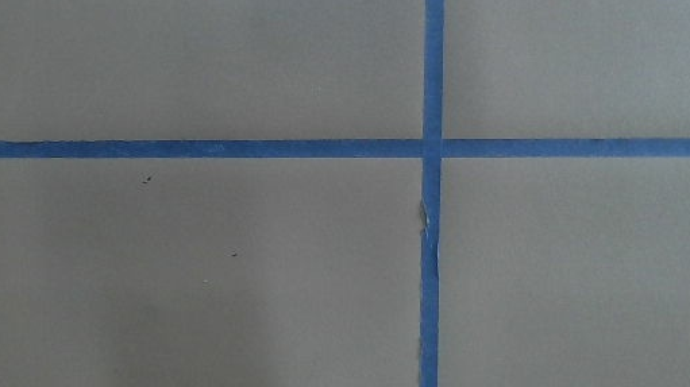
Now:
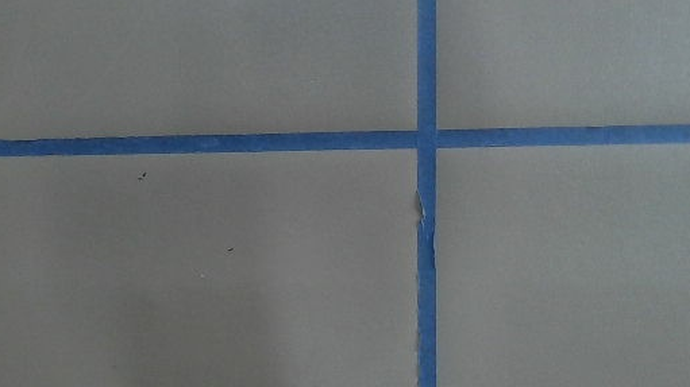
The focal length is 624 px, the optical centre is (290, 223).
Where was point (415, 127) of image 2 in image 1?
[421, 136]
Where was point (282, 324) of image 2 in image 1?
[285, 330]
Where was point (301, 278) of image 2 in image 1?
[305, 285]
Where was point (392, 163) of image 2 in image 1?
[397, 172]
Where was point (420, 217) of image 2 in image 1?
[424, 226]
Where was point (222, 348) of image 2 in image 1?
[224, 353]
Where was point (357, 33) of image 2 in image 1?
[364, 41]
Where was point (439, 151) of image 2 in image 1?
[444, 160]
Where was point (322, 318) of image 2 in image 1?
[324, 325]
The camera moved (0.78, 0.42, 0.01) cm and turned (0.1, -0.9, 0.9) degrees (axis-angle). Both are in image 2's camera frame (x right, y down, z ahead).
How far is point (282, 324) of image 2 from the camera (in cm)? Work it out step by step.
Same point in image 1: (285, 330)
Lens distortion: small
Corrected for the turn = (285, 330) rotated by (-0.1, 0.9, -0.9) degrees = (296, 331)
Parallax in x = 296 - 282 = 14 px
Pixels from centre = 296 - 290 = 6 px
Depth = (focal length × move right - pixels from centre × move ahead) / parallax = (624 × 0.78 - 6 × 0.01) / 14 = (486.72 - 0.06) / 14 = 486.66 / 14 = 34.8 cm
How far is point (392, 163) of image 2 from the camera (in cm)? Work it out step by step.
Same point in image 1: (397, 172)
Lens distortion: small
Corrected for the turn = (397, 172) rotated by (-0.1, 0.9, -0.9) degrees = (406, 171)
Parallax in x = 406 - 392 = 14 px
Pixels from centre = 406 - 290 = 116 px
Depth = (focal length × move right - pixels from centre × move ahead) / parallax = (624 × 0.78 - 116 × 0.01) / 14 = (486.72 - 1.16) / 14 = 485.56 / 14 = 34.7 cm
